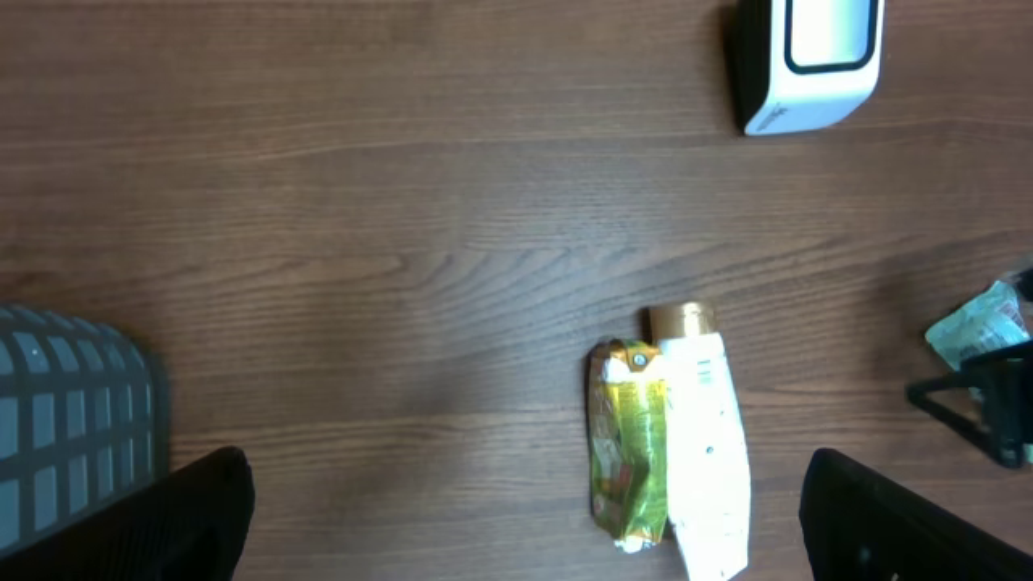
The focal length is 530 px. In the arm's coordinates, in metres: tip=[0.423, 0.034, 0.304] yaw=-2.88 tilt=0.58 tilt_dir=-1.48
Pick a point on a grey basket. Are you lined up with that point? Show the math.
Grey basket: at (84, 389)
Where the gripper would land: (471, 381)
Offset right in the picture ≈ -0.213 m
Offset up in the picture ≈ -0.002 m
Picture right, in the arm's axes = (cos(yaw), sin(yaw)) = (cos(-2.88), sin(-2.88)) = (-0.966, -0.259)
Picture up, in the arm's axes = (-sin(yaw), cos(yaw)) = (0.259, -0.966)
Move = offset right × picture right + offset up × picture up = -0.213 × (-0.966, -0.259) + (-0.002) × (0.259, -0.966) = (0.205, 0.057) m
Goal = tip + move = (0.423, 0.034) + (0.205, 0.057) = (0.628, 0.091) m
Length of the move = √(0.205² + 0.057²) = 0.213 m
Lined up (within 0.02 m)? 0.213 ≥ 0.02, so no
